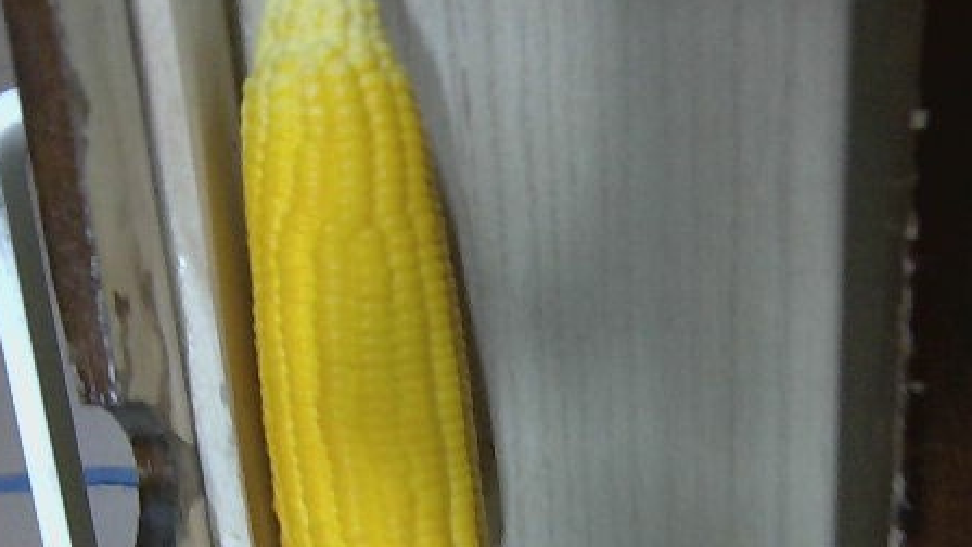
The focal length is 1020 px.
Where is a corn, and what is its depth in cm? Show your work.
Pixel: (359, 320)
Endpoints: (256, 329), (457, 308)
Apparent size = sqrt((457 - 256)^2 + (329 - 308)^2) = 202 px
Real size: about 4.1 cm
Distance = focal length * real size / apparent size = 1020 * 4.1 / 202 = 20.7 cm
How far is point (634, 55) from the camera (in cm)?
22.3
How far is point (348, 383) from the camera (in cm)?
20.4
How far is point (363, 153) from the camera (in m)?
0.198
